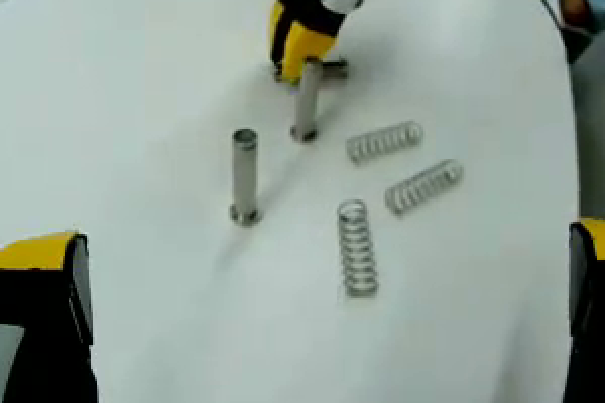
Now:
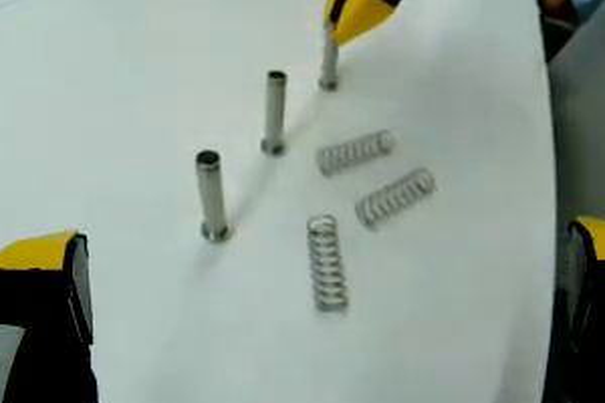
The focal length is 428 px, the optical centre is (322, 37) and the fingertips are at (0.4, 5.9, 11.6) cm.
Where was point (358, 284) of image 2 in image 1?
[387, 270]
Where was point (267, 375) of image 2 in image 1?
[292, 360]
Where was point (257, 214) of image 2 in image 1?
[286, 199]
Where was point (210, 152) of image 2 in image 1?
[248, 130]
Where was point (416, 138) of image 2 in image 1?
[444, 129]
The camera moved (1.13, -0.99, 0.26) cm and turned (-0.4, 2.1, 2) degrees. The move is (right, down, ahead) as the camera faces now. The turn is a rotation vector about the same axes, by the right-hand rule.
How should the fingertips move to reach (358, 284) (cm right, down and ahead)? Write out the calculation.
Same point in image 1: (387, 270)
Lens distortion: too large to triangulate
Estimated depth ≈ 19.3 cm
Right of the camera ≈ 1.8 cm
Down from the camera ≈ 12.7 cm
From the fingertips = (right, down, depth) − fingertips = (1.8, 12.7, 19.3) − (0.4, 5.9, 11.6) = (1.4, 6.8, 7.7) cm
Would closing now pinch that exact spot? no
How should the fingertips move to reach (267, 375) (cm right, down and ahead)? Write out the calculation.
Same point in image 1: (292, 360)
Lens distortion: too large to triangulate
Estimated depth ≈ 14.4 cm
Right of the camera ≈ -2.4 cm
Down from the camera ≈ 15.0 cm
From the fingertips = (right, down, depth) − fingertips = (-2.4, 15.0, 14.4) − (0.4, 5.9, 11.6) = (-2.8, 9.1, 2.8) cm
Would closing now pinch that exact spot? no
